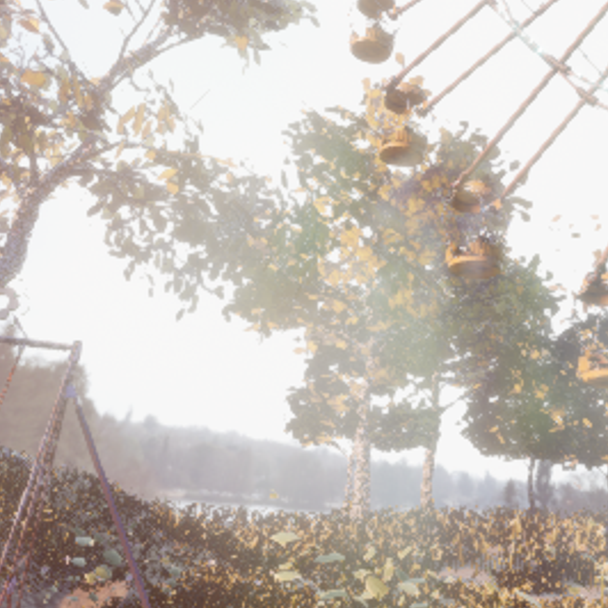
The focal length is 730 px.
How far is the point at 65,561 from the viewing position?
87.4 feet

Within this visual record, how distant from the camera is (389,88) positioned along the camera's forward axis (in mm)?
24508

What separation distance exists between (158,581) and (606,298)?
59.7 ft

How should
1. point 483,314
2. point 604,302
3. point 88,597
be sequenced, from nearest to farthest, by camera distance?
point 604,302 < point 88,597 < point 483,314

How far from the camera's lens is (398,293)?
4626 cm

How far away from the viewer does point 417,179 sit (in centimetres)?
4970

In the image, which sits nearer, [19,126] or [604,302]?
[604,302]

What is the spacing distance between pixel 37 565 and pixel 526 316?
3786 cm

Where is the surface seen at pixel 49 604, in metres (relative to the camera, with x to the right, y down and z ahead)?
(-7.04, 8.44, 25.16)

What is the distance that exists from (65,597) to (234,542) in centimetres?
849

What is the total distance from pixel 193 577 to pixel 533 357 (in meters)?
28.6

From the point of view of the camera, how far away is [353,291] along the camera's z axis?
191 ft

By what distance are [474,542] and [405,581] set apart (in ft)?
86.2

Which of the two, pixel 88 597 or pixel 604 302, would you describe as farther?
pixel 88 597

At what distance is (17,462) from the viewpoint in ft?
94.0

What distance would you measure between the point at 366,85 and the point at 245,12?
2211cm

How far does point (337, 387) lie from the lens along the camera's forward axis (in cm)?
5366

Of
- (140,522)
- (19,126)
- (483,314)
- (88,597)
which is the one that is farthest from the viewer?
(483,314)

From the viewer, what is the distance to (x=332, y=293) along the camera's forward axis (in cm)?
4910

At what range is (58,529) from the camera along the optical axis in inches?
1097

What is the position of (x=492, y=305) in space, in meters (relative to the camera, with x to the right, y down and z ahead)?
(13.66, -0.13, 51.22)

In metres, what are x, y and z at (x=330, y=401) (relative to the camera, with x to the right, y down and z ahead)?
(2.27, 6.03, 51.20)
